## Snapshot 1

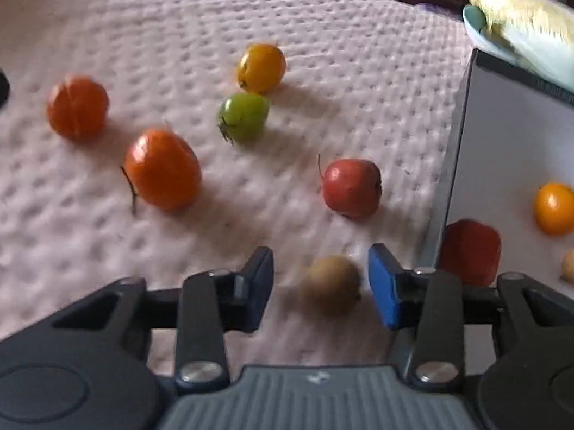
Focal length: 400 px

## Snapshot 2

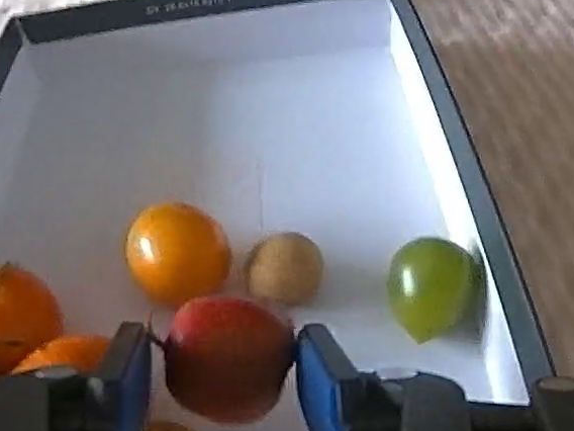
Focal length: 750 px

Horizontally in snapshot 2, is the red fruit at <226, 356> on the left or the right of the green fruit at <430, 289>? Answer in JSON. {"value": "left"}
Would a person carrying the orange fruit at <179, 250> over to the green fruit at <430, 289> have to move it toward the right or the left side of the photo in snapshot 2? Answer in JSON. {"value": "right"}
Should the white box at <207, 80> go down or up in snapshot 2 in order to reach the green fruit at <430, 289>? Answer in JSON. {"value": "down"}
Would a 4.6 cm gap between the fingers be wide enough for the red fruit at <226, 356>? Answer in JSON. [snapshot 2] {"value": true}
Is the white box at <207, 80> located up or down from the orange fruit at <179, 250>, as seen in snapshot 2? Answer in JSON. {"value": "up"}
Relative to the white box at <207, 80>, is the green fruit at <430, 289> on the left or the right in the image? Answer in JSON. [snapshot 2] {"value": "right"}
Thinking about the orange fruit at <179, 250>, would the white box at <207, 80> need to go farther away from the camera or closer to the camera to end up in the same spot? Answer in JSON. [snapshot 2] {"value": "closer"}
